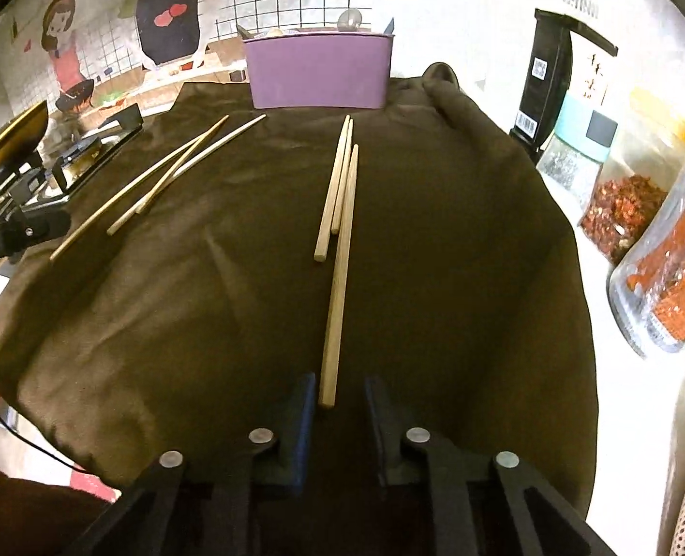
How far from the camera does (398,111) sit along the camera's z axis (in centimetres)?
32.7

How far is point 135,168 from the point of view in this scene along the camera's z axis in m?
0.27

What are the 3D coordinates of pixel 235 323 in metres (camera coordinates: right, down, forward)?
(-0.054, 0.022, 0.143)

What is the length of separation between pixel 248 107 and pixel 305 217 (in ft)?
0.91

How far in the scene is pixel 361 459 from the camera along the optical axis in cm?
10.1

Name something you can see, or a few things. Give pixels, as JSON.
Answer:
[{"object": "chilli jar", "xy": [631, 197]}, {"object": "soy sauce bottle", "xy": [563, 71]}, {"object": "plastic bottle", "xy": [683, 274]}, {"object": "teal lid", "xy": [578, 124]}, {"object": "pan", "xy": [11, 143]}]

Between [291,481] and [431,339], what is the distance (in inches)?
3.82

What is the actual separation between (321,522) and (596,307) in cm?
21.9

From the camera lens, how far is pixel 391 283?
0.522 ft

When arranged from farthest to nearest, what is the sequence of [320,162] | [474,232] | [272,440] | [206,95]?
[206,95]
[320,162]
[474,232]
[272,440]

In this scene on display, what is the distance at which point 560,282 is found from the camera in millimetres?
125

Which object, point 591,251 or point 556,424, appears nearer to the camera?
point 556,424

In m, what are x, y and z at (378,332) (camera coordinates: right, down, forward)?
(0.017, 0.026, 0.139)

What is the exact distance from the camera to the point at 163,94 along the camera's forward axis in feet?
1.54

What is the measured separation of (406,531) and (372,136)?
12.41 inches

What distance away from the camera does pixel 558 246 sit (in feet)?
0.45

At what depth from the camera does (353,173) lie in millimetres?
229

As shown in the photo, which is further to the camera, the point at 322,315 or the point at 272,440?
the point at 322,315
